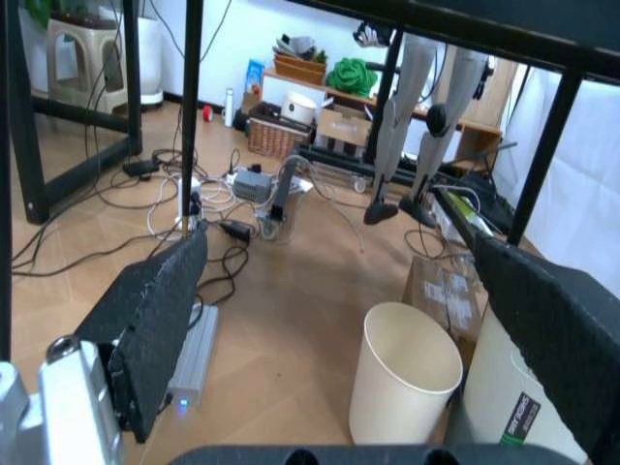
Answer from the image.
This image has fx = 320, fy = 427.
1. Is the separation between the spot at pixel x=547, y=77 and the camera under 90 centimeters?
no
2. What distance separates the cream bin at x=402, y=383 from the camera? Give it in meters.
About 0.63 meters from the camera.
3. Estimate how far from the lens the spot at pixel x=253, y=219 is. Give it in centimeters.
Maybe 154 centimeters.
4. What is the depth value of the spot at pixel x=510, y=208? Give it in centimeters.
The depth is 211 centimeters.
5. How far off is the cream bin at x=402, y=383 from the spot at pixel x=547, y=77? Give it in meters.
Best guess: 1.98 meters.
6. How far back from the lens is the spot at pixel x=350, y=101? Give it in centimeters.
About 232 centimeters.
